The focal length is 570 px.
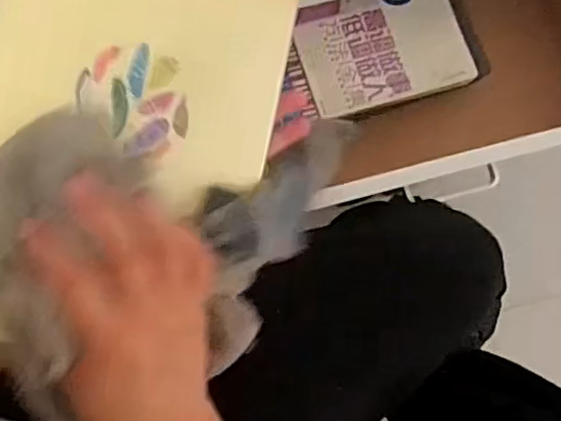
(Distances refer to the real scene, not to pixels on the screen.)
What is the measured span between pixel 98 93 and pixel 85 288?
11.8 cm

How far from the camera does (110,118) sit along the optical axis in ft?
1.070

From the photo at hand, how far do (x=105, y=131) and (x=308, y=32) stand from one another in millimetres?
312

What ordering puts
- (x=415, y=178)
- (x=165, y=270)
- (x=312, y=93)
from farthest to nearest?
1. (x=312, y=93)
2. (x=415, y=178)
3. (x=165, y=270)

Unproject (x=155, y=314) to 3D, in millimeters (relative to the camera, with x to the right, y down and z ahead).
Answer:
(-64, 52, 291)

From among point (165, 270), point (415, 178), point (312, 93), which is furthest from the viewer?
point (312, 93)

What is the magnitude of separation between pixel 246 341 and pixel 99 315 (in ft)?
0.345

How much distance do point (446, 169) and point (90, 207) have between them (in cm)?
32.6

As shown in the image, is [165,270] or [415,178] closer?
[165,270]

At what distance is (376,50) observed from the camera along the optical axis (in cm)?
58.2

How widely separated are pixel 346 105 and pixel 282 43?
0.207 meters

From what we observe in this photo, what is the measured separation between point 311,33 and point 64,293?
0.397 meters

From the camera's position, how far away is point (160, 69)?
337 millimetres

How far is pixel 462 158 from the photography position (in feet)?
1.661

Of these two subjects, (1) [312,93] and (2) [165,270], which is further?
(1) [312,93]

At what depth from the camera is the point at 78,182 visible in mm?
289

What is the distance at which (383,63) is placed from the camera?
580 millimetres

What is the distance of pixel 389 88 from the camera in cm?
57.8

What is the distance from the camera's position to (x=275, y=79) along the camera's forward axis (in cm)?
37.4

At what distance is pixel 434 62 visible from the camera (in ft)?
1.928

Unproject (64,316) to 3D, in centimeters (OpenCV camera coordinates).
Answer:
(-10.6, 5.1, 27.3)

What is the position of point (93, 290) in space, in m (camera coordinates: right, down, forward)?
(-0.092, 0.039, 0.277)
